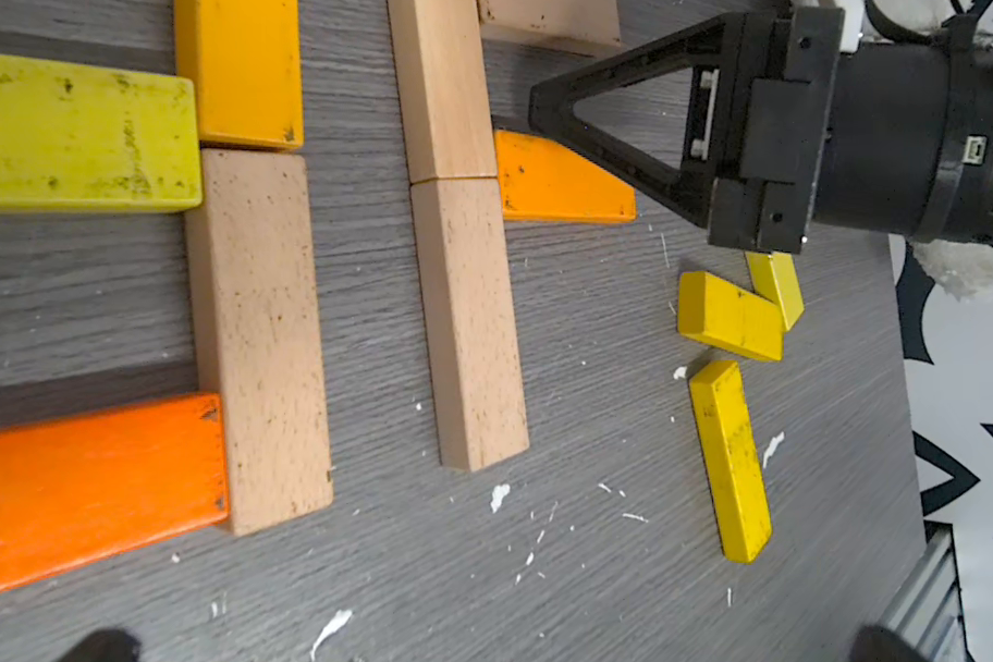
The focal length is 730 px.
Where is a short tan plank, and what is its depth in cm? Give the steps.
Location: (248, 229)
Endpoints: (195, 343), (321, 332)
Apparent size = sqrt((321 - 195)**2 + (343 - 332)**2) = 126 px
Physical size ~ 3.2 cm
Distance from the camera = focal length * physical size / apparent size = 730 * 3.2 / 126 = 18.5 cm
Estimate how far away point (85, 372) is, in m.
0.169
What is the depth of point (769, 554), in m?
0.418
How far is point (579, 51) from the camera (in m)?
0.315
